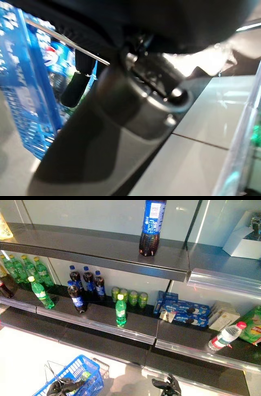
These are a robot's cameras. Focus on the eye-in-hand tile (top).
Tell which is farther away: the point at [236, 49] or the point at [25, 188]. the point at [236, 49]
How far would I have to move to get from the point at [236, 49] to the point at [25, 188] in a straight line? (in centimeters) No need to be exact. 169 cm
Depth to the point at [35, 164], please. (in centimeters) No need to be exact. 47 cm
